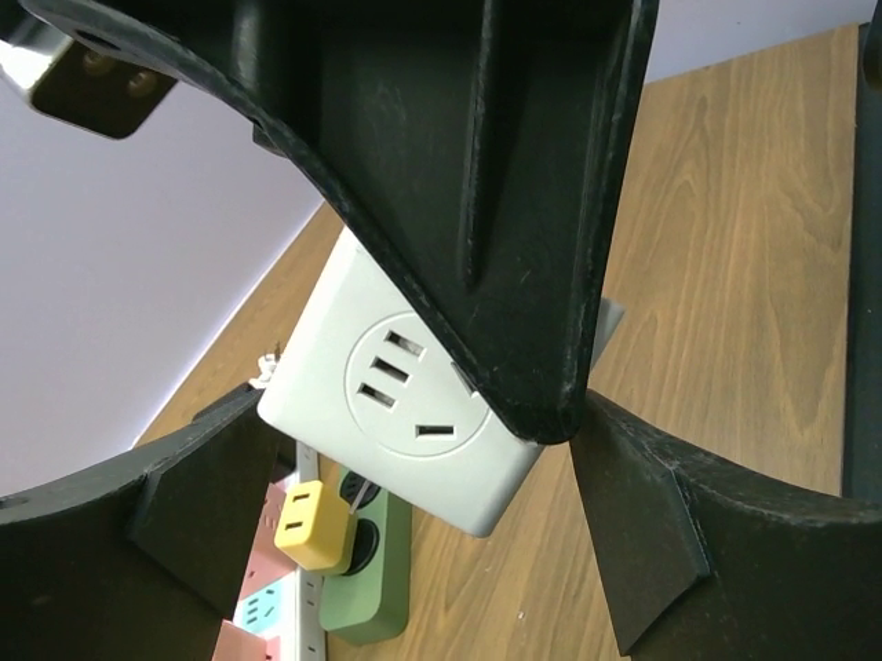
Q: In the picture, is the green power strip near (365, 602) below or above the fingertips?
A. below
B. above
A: A. below
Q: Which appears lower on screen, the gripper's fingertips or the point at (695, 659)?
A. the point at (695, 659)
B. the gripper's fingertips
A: A. the point at (695, 659)
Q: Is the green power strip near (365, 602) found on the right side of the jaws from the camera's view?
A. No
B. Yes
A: A. No
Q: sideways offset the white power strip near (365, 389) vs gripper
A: 0.011 m to the left
